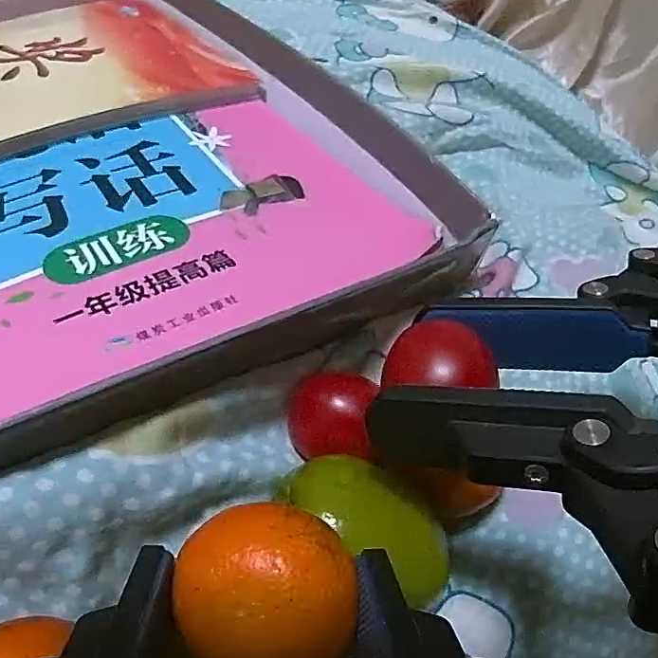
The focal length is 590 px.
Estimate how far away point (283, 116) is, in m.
0.251
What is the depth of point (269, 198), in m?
0.213
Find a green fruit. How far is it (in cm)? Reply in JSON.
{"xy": [352, 494], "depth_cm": 13.9}
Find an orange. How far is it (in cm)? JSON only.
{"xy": [262, 593], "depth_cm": 10.4}
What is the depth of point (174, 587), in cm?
11.3
